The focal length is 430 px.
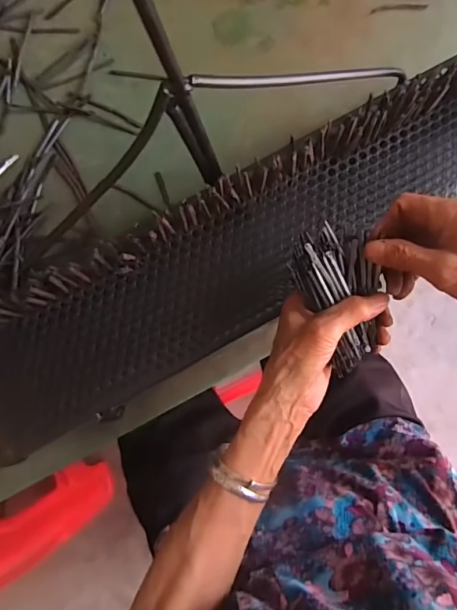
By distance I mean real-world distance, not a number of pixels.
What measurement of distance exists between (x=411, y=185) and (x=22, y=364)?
0.410 m

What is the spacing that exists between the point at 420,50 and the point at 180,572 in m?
0.591

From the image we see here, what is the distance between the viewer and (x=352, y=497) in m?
0.412

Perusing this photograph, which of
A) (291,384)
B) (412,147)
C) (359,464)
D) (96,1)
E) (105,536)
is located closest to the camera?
(291,384)

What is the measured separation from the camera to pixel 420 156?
0.406 metres

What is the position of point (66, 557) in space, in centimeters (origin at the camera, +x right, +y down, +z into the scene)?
(-36.4, 57.9, 107.7)

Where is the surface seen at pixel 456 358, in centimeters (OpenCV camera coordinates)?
(57.8, 13.4, 104.4)

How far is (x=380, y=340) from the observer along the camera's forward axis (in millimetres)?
355

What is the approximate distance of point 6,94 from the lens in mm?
536

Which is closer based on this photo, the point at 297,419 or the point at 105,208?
the point at 297,419

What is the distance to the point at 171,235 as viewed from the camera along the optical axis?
0.429 m

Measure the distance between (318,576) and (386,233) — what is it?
0.272 m

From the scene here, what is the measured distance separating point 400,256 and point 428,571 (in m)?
0.230

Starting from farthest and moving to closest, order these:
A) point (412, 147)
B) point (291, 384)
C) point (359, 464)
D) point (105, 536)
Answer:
point (105, 536), point (359, 464), point (412, 147), point (291, 384)

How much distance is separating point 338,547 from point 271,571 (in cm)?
5.8

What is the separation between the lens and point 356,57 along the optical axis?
495 mm

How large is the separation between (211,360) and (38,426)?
0.581ft

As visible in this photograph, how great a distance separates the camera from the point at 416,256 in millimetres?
305

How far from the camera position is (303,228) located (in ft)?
1.362

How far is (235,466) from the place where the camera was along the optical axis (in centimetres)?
35.0

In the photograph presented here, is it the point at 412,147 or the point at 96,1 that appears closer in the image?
the point at 412,147

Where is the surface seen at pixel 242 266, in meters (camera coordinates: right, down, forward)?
(0.015, -0.038, 0.420)

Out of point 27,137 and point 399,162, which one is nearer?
point 399,162
